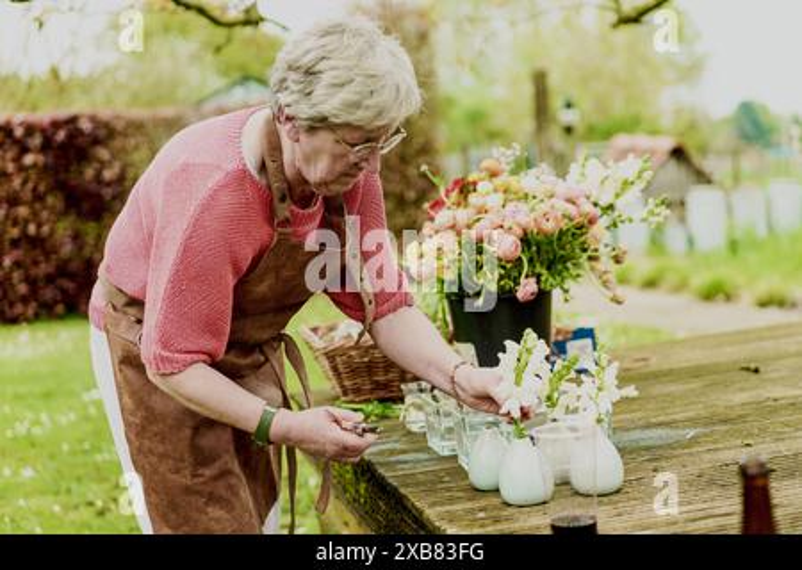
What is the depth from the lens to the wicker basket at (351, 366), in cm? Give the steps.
Opposite edges: (312, 325), (392, 401)
Real size across the view ≈ 20.7 cm
Apparent size = √((392 − 312)² + (401 − 325)²) = 110 px
Focal length ≈ 1820 px
Depth = focal length × real size / apparent size = 1820 × 20.7 / 110 = 342.5 cm
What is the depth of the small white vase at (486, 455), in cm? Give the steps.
Opposite edges: (492, 427), (480, 490)
Real size across the view ≈ 9.3 cm
Apparent size = √((492 − 480)² + (490 − 427)²) = 64 px
Depth = focal length × real size / apparent size = 1820 × 9.3 / 64 = 264.5 cm
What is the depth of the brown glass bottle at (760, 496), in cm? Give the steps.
Opposite edges: (757, 458), (759, 534)
Real size across the view ≈ 8.9 cm
Apparent size = √((759 − 757)² + (534 − 458)²) = 76 px
Depth = focal length × real size / apparent size = 1820 × 8.9 / 76 = 213.1 cm
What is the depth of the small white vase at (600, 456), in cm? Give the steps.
Opposite edges: (595, 425), (595, 496)
Real size across the view ≈ 10.1 cm
Apparent size = 496 − 425 = 71 px
Depth = focal length × real size / apparent size = 1820 × 10.1 / 71 = 258.9 cm
